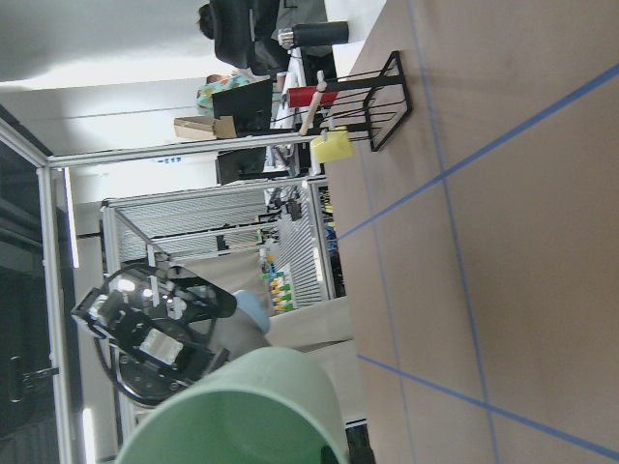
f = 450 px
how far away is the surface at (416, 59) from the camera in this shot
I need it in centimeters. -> I'd say 82.6 cm.
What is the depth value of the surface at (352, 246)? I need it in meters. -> Somewhere near 1.415 m.
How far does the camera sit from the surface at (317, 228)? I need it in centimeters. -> About 220.1 cm from the camera.
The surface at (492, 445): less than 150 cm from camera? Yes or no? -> yes
